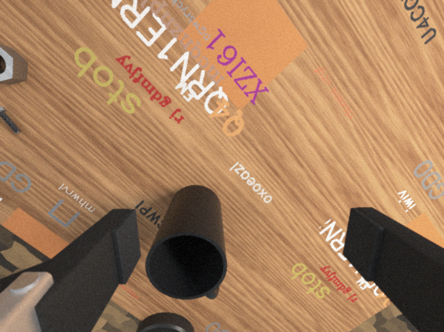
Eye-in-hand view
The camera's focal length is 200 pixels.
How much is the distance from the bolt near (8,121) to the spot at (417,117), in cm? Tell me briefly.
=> The spot at (417,117) lies at a distance from the bolt near (8,121) of about 46.9 centimetres.
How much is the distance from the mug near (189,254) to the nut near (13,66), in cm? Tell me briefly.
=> The nut near (13,66) lies at a distance from the mug near (189,254) of about 25.7 centimetres.
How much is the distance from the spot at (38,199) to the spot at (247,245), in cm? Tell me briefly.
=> The spot at (247,245) lies at a distance from the spot at (38,199) of about 27.1 centimetres.
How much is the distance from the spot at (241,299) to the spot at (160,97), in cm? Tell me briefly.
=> The spot at (160,97) lies at a distance from the spot at (241,299) of about 30.7 centimetres.
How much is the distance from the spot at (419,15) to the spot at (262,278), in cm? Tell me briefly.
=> The spot at (262,278) lies at a distance from the spot at (419,15) of about 37.1 centimetres.
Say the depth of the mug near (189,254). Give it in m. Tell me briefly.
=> The range from the camera to the mug near (189,254) is 0.225 metres.
